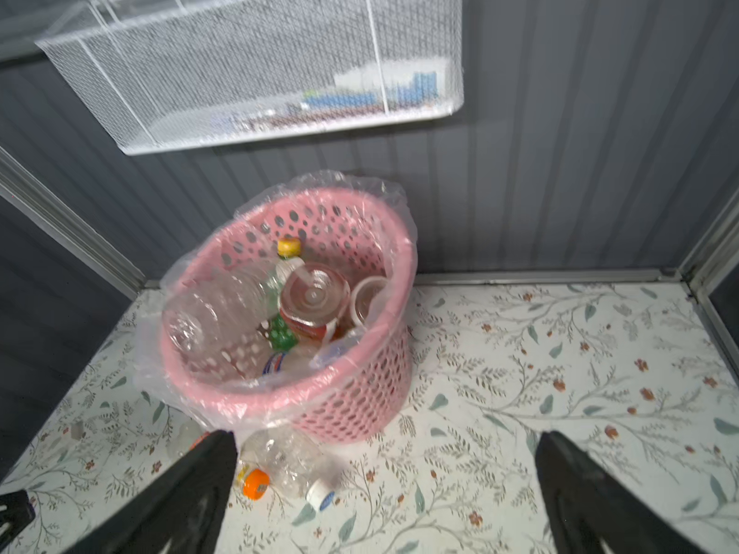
### Does aligning the hand with the bottle at x=281, y=454 involve moving right?
no

### Check: the round pink perforated plastic bin at x=324, y=216 lies to the left of the end effector?
yes

### How much further along its pointing direction must the tool tip go to reach the level of the round pink perforated plastic bin at x=324, y=216? [centimetres]
34.2

### How far ahead of the fingertips is the bottle at x=281, y=454, measured along the gripper's pointing direction? [centimetres]
19.9

